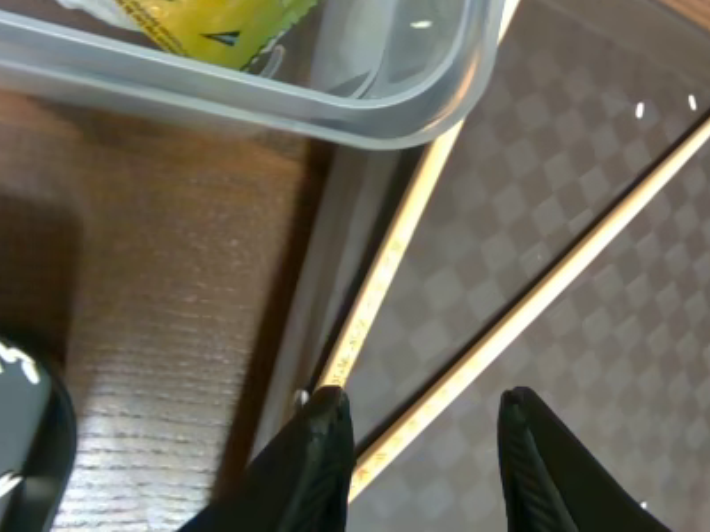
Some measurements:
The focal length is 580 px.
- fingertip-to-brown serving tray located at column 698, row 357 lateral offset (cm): 12 right
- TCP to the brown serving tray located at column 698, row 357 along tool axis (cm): 13
